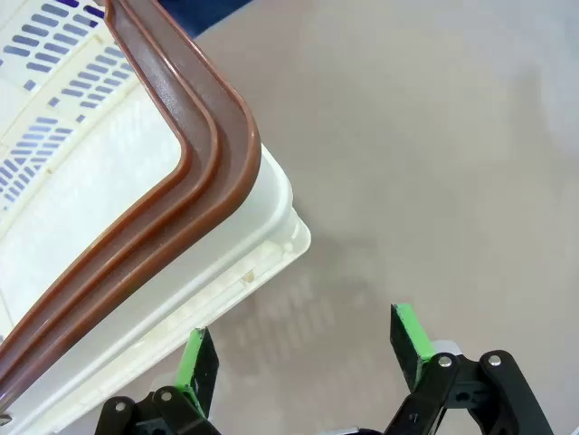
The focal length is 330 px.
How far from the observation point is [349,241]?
0.248 m

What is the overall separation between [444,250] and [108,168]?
30.7 centimetres

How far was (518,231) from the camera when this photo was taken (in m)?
0.241

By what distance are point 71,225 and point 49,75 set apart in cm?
14.6

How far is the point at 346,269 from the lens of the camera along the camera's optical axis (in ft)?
0.803

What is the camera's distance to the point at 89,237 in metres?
0.266

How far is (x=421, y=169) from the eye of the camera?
0.254 metres

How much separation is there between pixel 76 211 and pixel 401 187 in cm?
29.7

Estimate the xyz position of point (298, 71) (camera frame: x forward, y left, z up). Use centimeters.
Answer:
(27.6, -1.3, 13.9)

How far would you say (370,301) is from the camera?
0.240 m

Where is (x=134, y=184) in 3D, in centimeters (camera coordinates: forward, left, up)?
(26.9, 13.3, 3.5)

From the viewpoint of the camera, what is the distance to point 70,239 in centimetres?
27.0

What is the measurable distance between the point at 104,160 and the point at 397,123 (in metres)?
0.271

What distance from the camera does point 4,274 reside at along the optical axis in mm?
274

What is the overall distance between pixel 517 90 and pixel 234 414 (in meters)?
0.411

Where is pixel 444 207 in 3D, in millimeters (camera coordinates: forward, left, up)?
(248, -132, 14)

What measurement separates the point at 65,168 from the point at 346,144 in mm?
279

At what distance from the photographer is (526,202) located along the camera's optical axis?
0.245 meters
